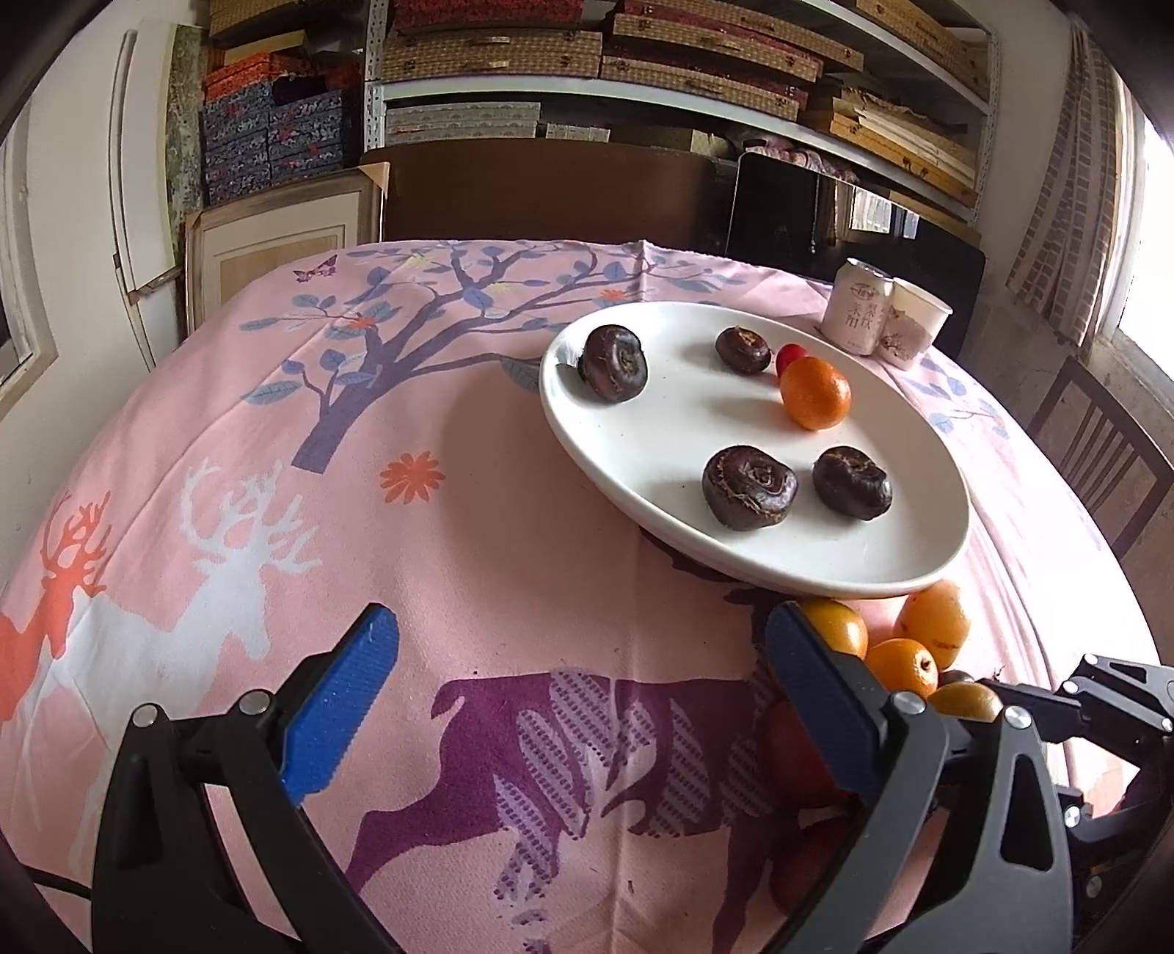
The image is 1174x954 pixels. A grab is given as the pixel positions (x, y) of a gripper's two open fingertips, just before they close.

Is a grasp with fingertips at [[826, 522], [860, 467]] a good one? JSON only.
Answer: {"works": true}

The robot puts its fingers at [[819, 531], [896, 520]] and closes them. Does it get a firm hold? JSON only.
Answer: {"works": false, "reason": "slips"}

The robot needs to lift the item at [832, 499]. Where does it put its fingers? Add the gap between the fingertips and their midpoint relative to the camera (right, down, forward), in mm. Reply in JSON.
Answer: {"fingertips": [[796, 459], [894, 533]], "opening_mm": 68, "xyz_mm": [138, 7, 207]}

